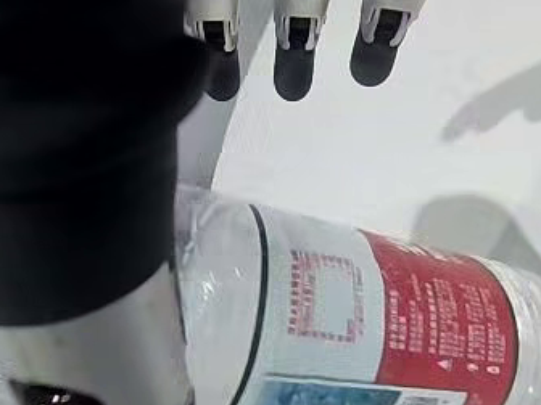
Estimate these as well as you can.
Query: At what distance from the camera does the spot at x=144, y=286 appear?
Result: ~7.0 centimeters
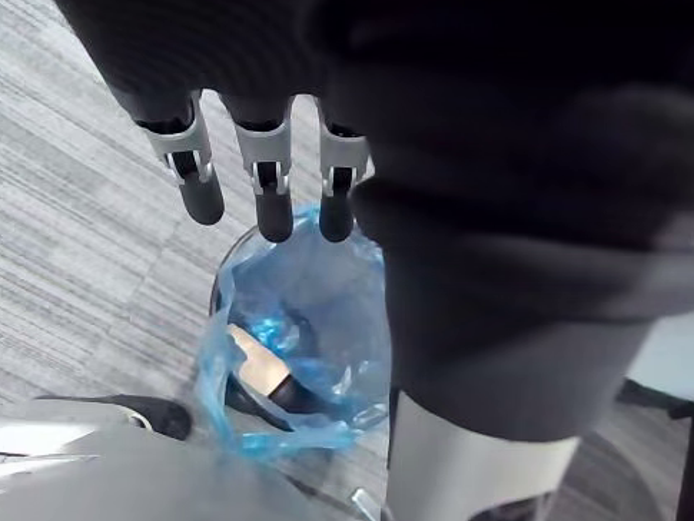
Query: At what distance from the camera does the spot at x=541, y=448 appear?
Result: ~7.3 centimeters
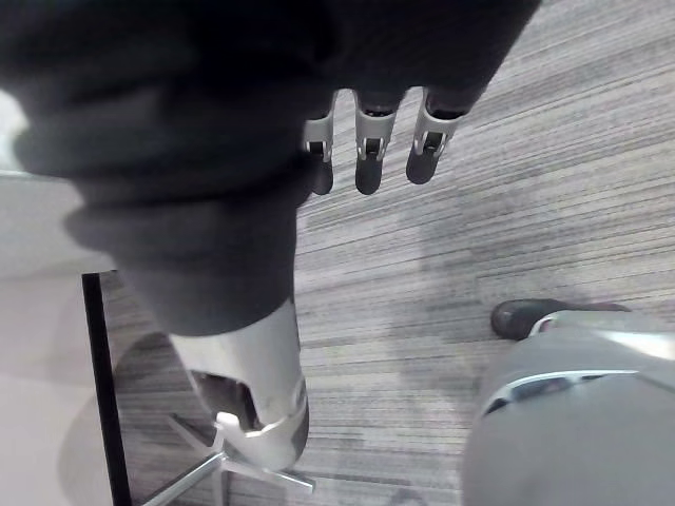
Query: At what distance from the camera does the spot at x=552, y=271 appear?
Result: ~50.6 centimeters
